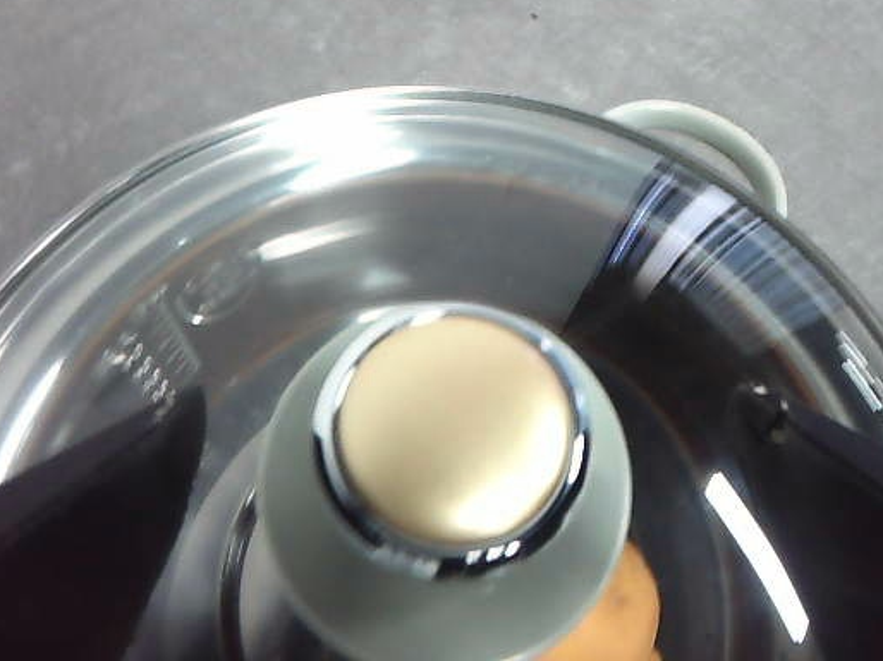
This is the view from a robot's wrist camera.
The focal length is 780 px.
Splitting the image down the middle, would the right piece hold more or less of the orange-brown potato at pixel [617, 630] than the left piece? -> More.
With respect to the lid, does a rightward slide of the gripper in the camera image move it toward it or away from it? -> Away from it.
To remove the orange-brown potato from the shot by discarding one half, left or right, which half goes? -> Right.
